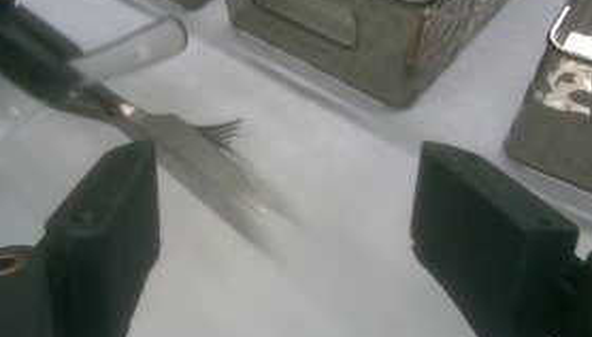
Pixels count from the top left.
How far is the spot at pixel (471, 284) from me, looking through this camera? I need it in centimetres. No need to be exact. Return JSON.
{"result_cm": 9}

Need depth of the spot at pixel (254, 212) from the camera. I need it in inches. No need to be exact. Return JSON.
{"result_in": 10}

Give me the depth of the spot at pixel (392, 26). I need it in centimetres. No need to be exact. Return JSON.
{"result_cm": 23}

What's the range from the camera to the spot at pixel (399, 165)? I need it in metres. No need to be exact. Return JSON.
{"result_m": 0.26}

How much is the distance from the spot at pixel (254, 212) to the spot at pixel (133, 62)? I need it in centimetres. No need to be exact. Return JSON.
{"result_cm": 10}

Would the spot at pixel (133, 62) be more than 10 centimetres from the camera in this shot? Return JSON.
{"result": true}

